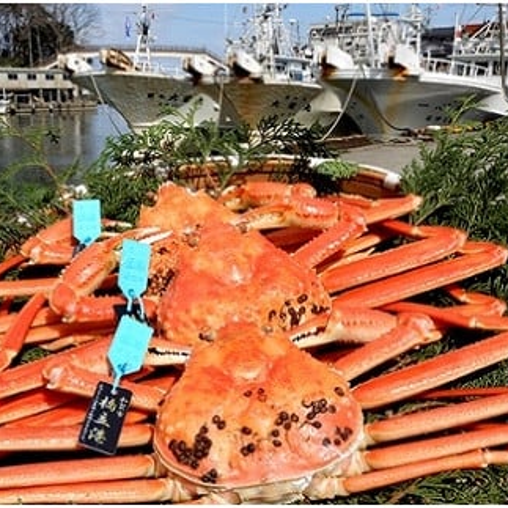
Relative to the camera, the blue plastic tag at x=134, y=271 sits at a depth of 76 cm.
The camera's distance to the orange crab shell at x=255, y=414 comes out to 66 cm.
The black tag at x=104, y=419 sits 68 cm from the camera.
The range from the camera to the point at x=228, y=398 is 67 cm.
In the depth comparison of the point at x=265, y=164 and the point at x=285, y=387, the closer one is the point at x=285, y=387.
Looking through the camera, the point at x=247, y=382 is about 68 cm away.
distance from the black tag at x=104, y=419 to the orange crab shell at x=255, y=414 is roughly 11 cm
